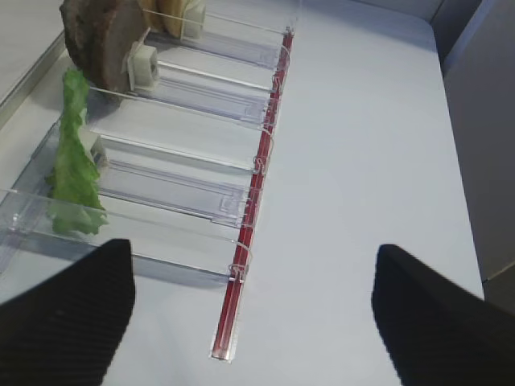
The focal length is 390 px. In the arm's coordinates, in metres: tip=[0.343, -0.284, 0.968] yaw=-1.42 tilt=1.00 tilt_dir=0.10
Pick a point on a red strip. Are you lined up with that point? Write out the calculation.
Red strip: at (220, 351)
Where the gripper would land if lowered straight down: (237, 369)
Offset right in the picture ≈ -0.012 m
Offset up in the picture ≈ 0.010 m
Picture right, in the arm's axes = (cos(yaw), sin(yaw)) = (cos(-1.42), sin(-1.42)) = (0.150, -0.989)
Picture up, in the arm's axes = (-sin(yaw), cos(yaw)) = (0.989, 0.150)
Move = offset right × picture right + offset up × picture up = -0.012 × (0.150, -0.989) + 0.010 × (0.989, 0.150) = (0.008, 0.013) m
New position = tip + move = (0.343, -0.284) + (0.008, 0.013) = (0.351, -0.271) m
Length of the move = √(0.008² + 0.013²) = 0.015 m
Lined up (within 0.02 m)? 0.015 < 0.02, so yes
